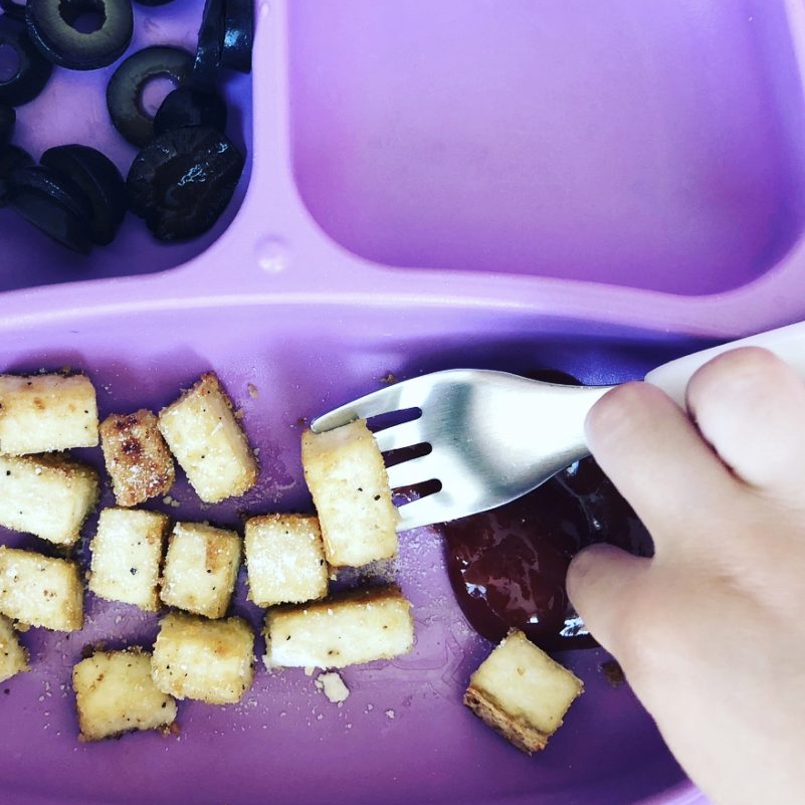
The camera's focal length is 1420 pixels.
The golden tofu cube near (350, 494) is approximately 13 millimetres in width.
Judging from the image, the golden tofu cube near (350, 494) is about 23 millimetres long.
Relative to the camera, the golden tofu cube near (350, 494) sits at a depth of 240 millimetres.
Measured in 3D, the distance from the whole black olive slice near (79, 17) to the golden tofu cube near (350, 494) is 98 millimetres.
